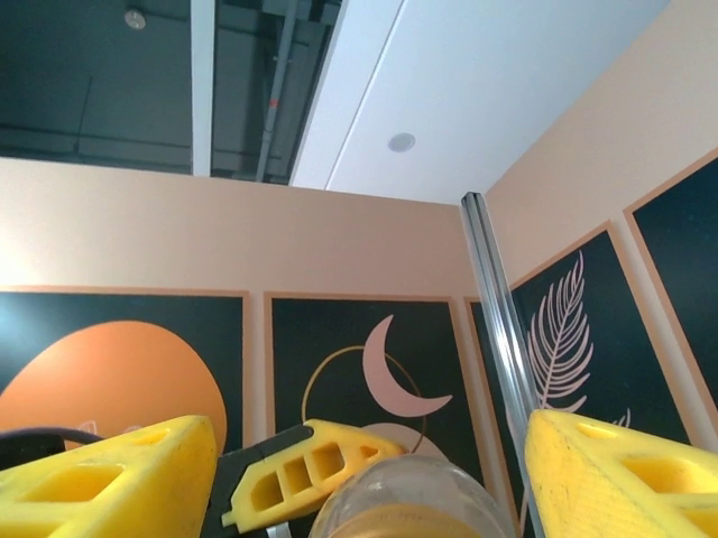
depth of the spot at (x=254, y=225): 28.5 inches
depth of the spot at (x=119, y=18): 85.6 inches
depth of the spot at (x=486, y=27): 50.2 inches
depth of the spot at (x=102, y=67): 94.2 inches
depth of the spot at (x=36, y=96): 98.9 inches
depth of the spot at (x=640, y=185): 22.1 inches
